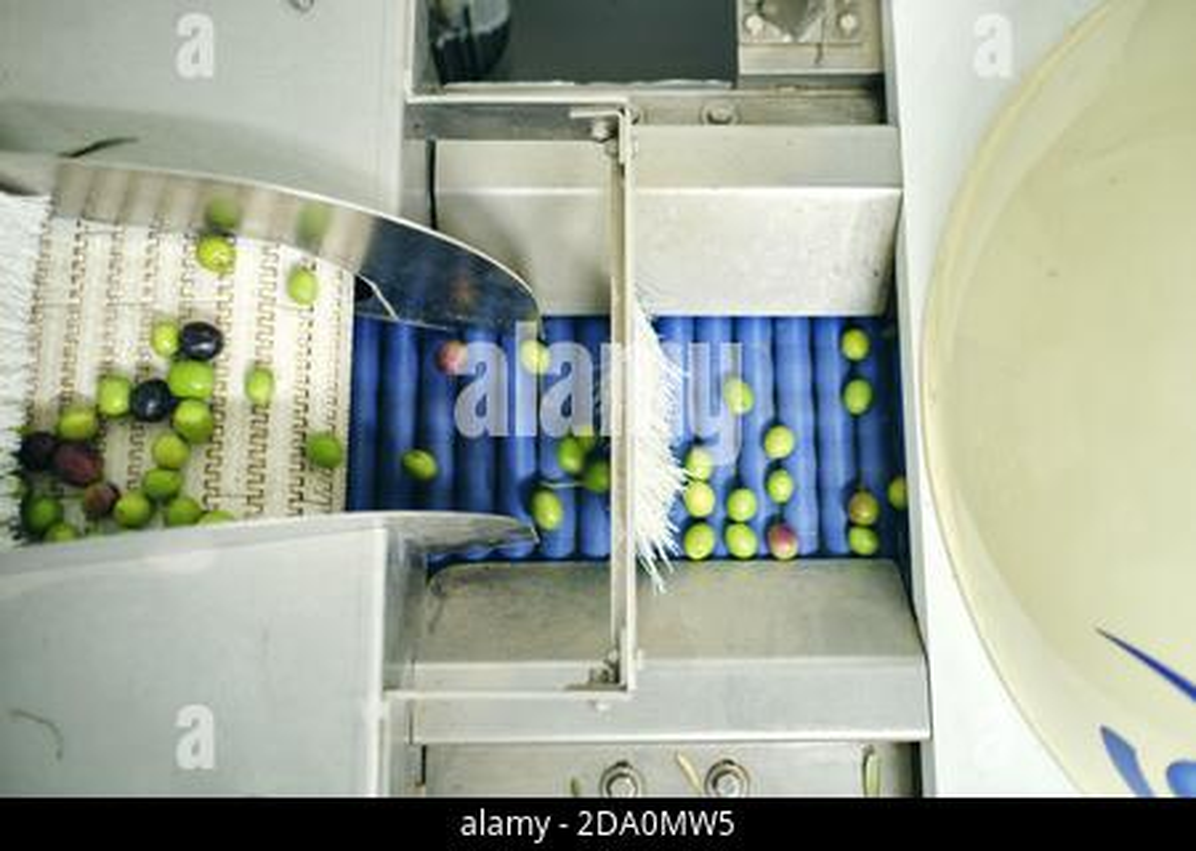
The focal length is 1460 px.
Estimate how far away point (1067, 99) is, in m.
0.556
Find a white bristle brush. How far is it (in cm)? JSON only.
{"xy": [655, 448], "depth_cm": 82.5}
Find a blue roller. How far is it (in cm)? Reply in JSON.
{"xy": [897, 440], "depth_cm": 90.3}
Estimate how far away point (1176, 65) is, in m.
0.536
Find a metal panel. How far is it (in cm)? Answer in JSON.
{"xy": [687, 647], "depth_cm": 80.3}
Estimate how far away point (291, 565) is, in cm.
71.5
